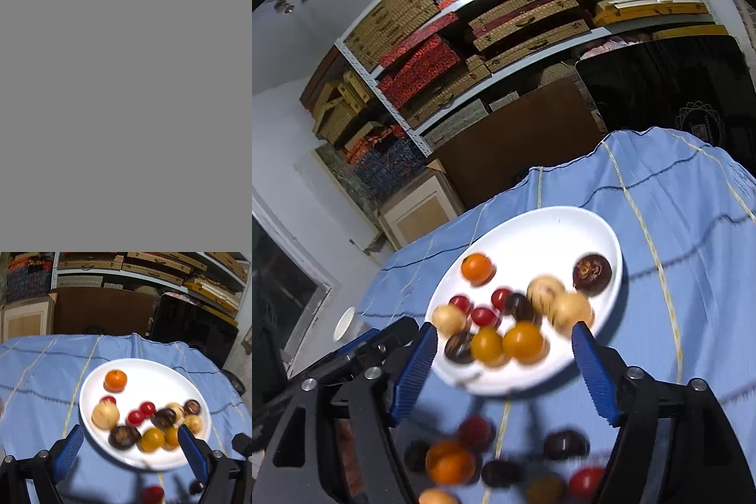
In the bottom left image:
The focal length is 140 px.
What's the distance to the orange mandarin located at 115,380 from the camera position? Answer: ~25.6 centimeters
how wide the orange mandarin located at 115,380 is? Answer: ~4.4 centimeters
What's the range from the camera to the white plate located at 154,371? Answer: ~33.3 centimeters
